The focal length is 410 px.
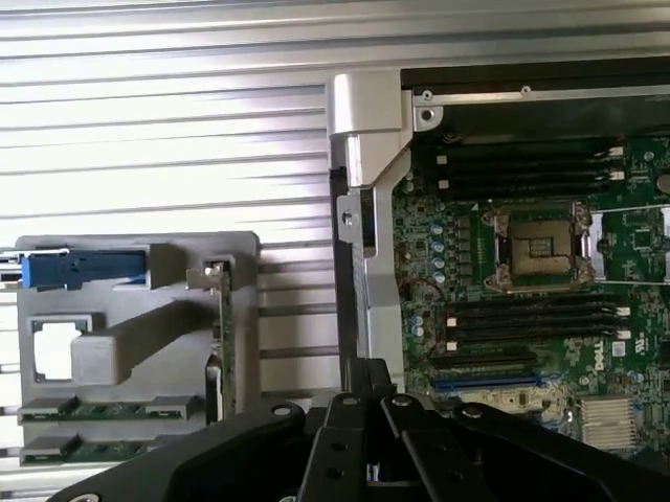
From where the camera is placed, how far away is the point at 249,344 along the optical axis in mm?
381

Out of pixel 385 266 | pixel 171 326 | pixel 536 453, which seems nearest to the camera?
pixel 536 453

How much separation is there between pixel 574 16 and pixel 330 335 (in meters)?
0.365

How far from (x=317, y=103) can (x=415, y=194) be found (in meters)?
0.122

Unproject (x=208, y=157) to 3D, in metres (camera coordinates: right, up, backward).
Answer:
(-0.115, 0.090, -0.375)

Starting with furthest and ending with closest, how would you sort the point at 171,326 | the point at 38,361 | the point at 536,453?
the point at 38,361
the point at 171,326
the point at 536,453

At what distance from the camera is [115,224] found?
14.76 inches

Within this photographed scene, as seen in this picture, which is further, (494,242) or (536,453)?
(494,242)

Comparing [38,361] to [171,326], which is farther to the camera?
[38,361]

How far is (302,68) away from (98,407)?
1.169ft

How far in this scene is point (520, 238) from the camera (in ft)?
1.181

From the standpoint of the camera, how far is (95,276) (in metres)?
0.269

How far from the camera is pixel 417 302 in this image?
1.187 ft

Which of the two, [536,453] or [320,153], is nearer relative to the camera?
[536,453]

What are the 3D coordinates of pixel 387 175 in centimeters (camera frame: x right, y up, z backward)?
(2.9, 4.3, -22.2)

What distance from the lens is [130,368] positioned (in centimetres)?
24.7

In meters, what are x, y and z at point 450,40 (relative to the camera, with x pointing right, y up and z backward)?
(0.105, 0.196, -0.371)

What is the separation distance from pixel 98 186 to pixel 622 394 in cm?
50.9

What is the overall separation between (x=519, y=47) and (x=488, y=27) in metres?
0.034

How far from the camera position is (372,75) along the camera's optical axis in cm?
20.5

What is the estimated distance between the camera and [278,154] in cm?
37.6

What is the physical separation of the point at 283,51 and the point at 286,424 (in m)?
0.357

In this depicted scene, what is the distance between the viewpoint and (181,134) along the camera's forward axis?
0.374 metres
